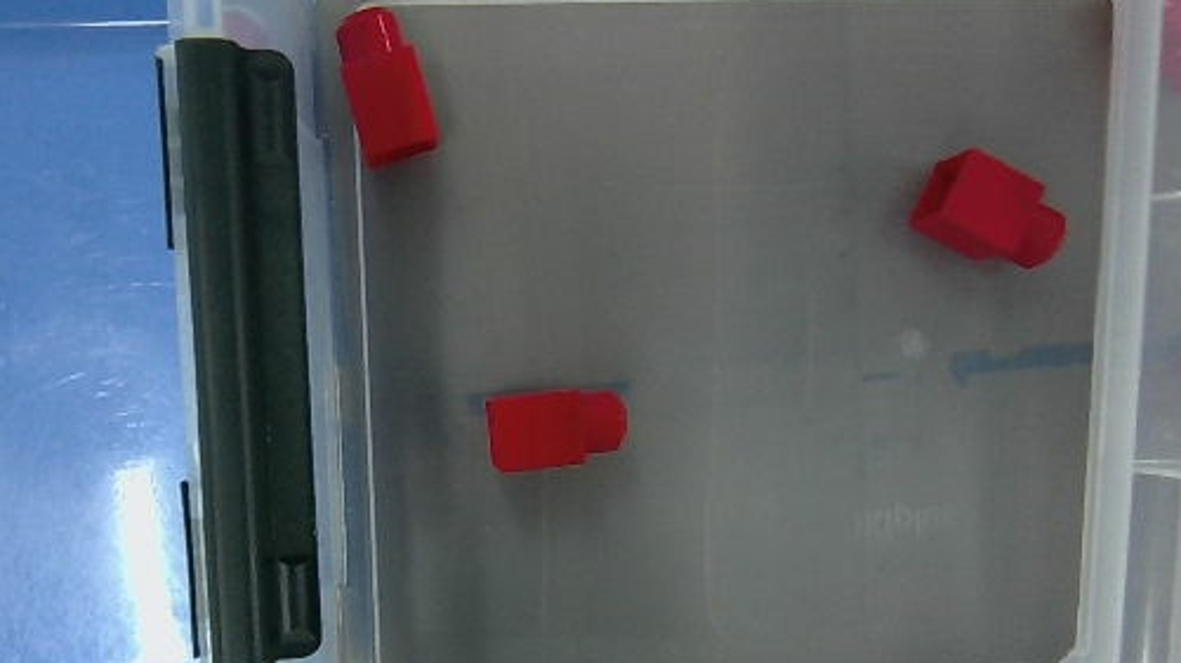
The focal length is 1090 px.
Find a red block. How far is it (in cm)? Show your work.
Pixel: (979, 206)
Opposite edges: (929, 181), (1060, 246)
Apparent size = √((1060 - 929)² + (246 - 181)²) = 146 px
Actual size ≈ 6.4 cm
Distance = focal length · actual size / apparent size = 1090 · 6.4 / 146 = 47.8 cm
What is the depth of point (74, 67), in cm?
46.4
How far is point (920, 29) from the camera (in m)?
0.48
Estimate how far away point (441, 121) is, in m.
0.47
